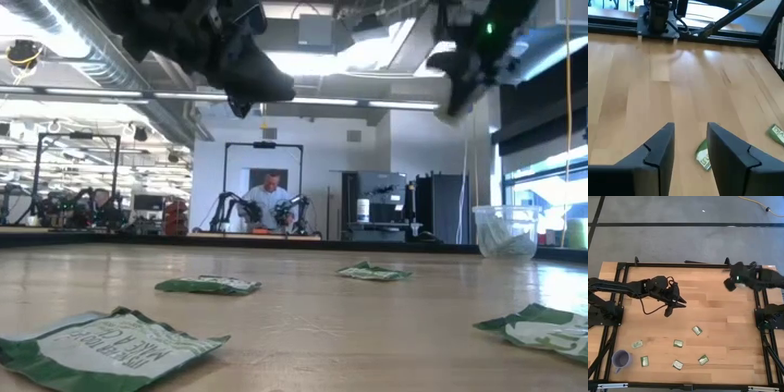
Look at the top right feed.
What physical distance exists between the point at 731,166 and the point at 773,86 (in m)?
0.48

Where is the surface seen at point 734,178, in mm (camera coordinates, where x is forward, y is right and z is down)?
(68, 18, 30)

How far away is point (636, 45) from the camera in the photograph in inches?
19.18

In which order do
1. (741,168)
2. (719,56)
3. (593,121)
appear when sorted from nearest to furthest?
(741,168) → (593,121) → (719,56)

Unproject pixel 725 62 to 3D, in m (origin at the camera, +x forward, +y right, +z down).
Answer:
(0.528, 0.113, -0.102)

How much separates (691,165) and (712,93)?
187 mm

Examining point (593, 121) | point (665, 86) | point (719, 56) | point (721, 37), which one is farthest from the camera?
point (721, 37)

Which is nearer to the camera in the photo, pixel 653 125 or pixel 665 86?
pixel 653 125

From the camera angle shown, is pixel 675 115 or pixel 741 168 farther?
pixel 675 115

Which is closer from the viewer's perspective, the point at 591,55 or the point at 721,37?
the point at 591,55

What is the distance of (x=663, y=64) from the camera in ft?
1.50

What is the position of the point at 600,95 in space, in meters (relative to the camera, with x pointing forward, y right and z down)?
(0.344, -0.175, -0.005)

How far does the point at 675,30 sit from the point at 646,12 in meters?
0.12

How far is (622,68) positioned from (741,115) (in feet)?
0.96

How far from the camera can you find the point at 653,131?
1.042 feet

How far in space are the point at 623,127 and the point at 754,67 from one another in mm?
419

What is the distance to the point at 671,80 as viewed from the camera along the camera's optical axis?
42.2 cm

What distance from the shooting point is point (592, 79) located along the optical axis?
0.37 metres

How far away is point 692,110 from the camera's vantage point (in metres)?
0.37

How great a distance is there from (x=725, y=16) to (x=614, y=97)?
406 millimetres

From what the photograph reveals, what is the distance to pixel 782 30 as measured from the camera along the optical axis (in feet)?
1.84

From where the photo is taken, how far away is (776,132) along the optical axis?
0.38 meters

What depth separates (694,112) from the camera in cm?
37.1
